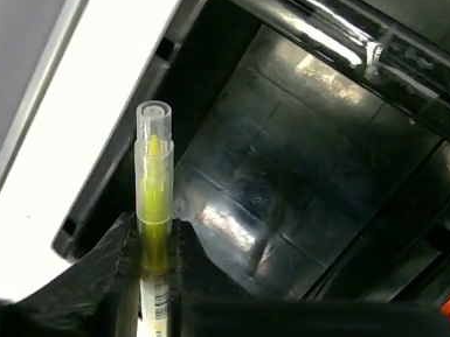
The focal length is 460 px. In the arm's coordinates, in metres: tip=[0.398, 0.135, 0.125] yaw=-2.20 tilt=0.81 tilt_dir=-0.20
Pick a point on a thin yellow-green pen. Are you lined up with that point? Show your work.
Thin yellow-green pen: at (153, 148)
Spot straight below the gripper: (244, 178)
Offset right in the picture: about 0.011 m (as if seen from straight overhead; perspective puts the point's pixel left of the landing spot)
Offset up in the picture: about 0.029 m
Picture right, in the arm's axes = (cos(yaw), sin(yaw)) = (cos(-2.20), sin(-2.20)) = (-0.589, -0.808)
Picture up, in the arm's axes = (-sin(yaw), cos(yaw)) = (0.808, -0.589)
Move = offset right * picture right + offset up * picture up = 0.011 * (-0.589, -0.808) + 0.029 * (0.808, -0.589) = (0.017, -0.026) m
Target = tip + move = (0.398, 0.135) + (0.017, -0.026) = (0.415, 0.109) m
Distance to move = sqrt(0.017^2 + (-0.026)^2) = 0.031 m
Lined up (within 0.02 m)? 0.031 >= 0.02, so no
